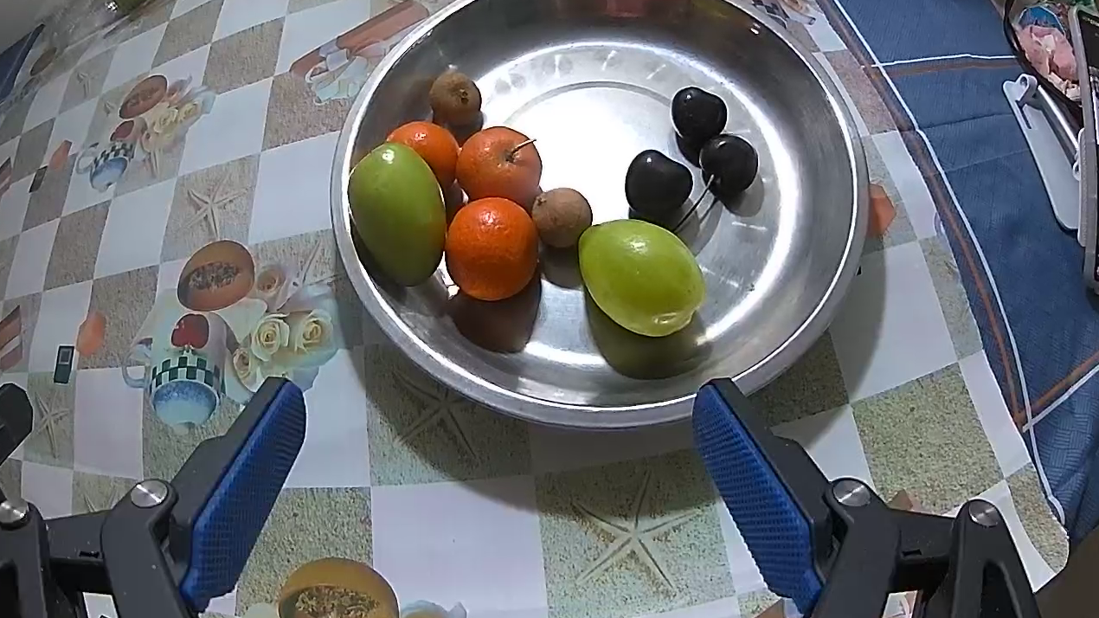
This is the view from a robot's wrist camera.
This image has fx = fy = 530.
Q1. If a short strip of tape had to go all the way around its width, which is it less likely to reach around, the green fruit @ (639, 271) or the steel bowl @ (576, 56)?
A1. The steel bowl.

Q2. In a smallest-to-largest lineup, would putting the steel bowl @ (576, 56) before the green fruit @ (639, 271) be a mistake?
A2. Yes.

